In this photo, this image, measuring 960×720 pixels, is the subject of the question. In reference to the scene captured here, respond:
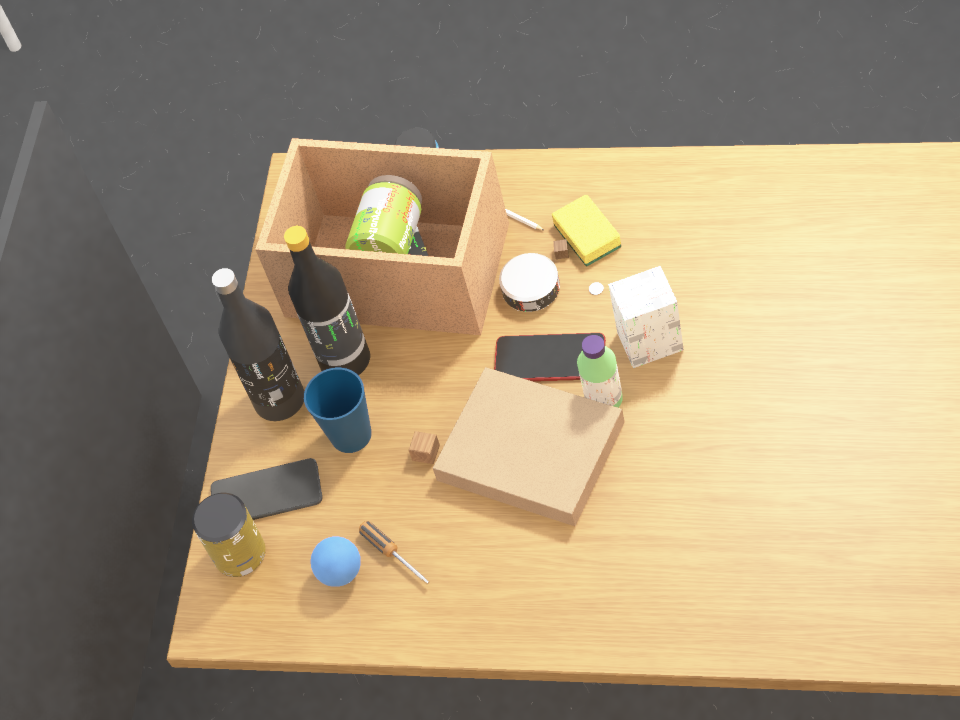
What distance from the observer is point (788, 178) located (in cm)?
288.6

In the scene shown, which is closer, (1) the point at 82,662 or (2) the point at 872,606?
(2) the point at 872,606

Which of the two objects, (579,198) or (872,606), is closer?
(872,606)

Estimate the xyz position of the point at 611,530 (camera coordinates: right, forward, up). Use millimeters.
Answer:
(175, 2616, -227)

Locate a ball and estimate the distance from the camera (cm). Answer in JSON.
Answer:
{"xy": [335, 561], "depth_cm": 258.6}

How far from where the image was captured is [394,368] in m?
2.81

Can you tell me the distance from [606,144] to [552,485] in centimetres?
144.7

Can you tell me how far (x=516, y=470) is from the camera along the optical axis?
8.687 feet

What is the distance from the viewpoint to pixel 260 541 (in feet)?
8.72

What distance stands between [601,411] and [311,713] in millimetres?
978

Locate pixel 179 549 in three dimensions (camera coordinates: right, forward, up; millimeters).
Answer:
(-547, 3580, -345)

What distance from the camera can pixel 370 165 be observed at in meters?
2.85

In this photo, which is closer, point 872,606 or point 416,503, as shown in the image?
point 872,606

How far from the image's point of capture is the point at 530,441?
2669mm

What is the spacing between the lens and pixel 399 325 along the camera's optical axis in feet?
9.34

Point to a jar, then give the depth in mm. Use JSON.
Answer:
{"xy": [386, 216], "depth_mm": 2755}

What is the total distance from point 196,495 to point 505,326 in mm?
1033

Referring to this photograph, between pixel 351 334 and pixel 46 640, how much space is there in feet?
2.45

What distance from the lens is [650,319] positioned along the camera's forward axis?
2.67 metres
